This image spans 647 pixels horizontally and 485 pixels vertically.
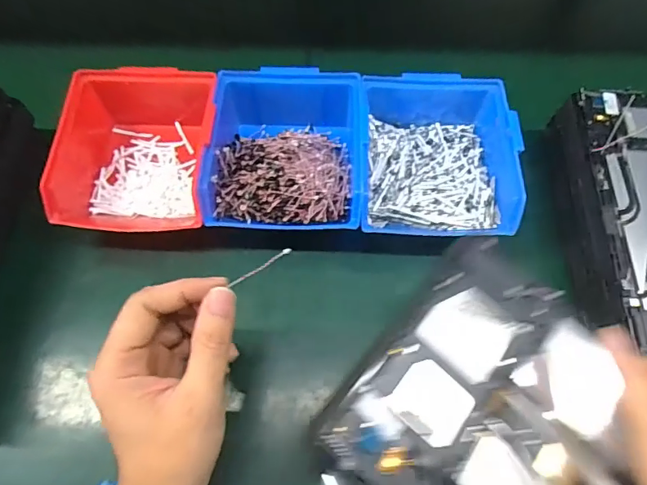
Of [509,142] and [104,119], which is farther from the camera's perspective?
[104,119]

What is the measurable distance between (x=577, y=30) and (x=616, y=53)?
0.09m

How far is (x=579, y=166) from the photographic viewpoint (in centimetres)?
37.4

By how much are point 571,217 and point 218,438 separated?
12.66 inches

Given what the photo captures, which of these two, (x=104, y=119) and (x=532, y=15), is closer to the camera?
(x=104, y=119)

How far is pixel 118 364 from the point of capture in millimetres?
240

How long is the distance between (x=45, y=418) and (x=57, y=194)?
16.3 centimetres

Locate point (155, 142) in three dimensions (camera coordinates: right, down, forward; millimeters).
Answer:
(-155, -92, 425)

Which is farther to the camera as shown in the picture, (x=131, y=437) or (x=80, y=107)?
(x=80, y=107)

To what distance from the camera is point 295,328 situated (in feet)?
1.23

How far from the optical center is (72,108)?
1.199 feet

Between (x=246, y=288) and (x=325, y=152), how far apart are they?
13.7 cm

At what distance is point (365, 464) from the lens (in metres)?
0.21

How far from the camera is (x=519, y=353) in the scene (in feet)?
0.80

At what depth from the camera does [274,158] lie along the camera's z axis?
1.222ft

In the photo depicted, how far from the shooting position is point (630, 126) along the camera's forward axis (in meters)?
0.38

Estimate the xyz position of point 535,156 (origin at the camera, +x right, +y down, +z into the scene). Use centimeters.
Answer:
(20.3, -8.3, 43.8)

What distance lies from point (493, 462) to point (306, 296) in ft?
0.64

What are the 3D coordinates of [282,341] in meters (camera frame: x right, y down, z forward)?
(-0.033, 0.080, 0.372)

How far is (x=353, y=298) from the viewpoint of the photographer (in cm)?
38.2

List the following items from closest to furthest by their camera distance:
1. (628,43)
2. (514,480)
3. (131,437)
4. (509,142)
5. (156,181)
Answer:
(514,480)
(131,437)
(509,142)
(156,181)
(628,43)

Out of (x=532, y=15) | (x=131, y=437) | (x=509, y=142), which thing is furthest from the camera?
(x=532, y=15)

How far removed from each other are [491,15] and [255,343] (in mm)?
979
